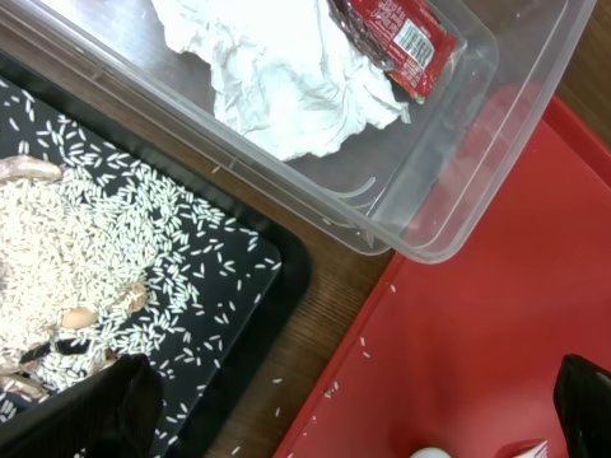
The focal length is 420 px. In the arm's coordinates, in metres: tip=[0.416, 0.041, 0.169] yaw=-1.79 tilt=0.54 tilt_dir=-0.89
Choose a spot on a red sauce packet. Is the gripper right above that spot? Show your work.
Red sauce packet: pixel (401, 20)
Going straight down, the gripper lands at: (258, 271)
Gap right in the picture ≈ 0.086 m
Gap up in the picture ≈ 0.161 m
Picture right, in the arm's axes = (cos(yaw), sin(yaw)) = (cos(-1.79), sin(-1.79)) = (-0.217, -0.976)
Picture up, in the arm's axes = (-sin(yaw), cos(yaw)) = (0.976, -0.217)
Move = gap right * picture right + gap up * picture up = 0.086 * (-0.217, -0.976) + 0.161 * (0.976, -0.217) = (0.138, -0.119) m
Goal = tip + move = (0.416, 0.041) + (0.138, -0.119) = (0.554, -0.078) m
Length of the move = sqrt(0.138^2 + (-0.119)^2) = 0.182 m
Lined up (within 0.02 m)? 0.182 >= 0.02, so no
